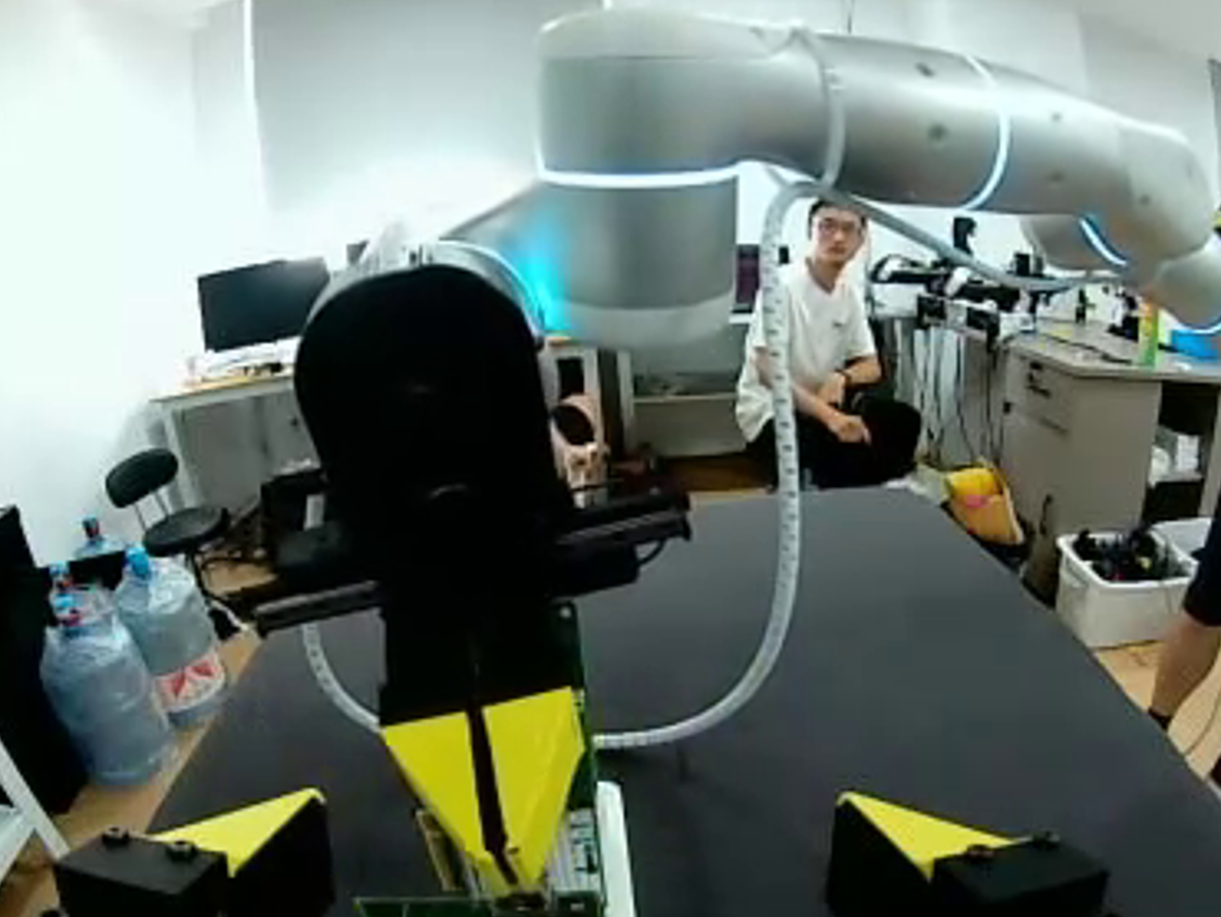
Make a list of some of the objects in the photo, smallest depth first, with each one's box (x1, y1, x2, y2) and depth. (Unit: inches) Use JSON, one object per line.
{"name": "clear blue water bottle", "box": [40, 594, 172, 785], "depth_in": 51.7}
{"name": "white storage bin", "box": [1056, 534, 1191, 650], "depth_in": 58.4}
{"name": "clear blue water bottle", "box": [112, 544, 228, 726], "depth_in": 60.3}
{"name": "yellow bag", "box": [947, 465, 1023, 548], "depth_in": 63.0}
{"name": "black stool", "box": [106, 449, 228, 574], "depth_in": 76.8}
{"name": "black computer monitor", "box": [198, 261, 330, 353], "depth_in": 101.9}

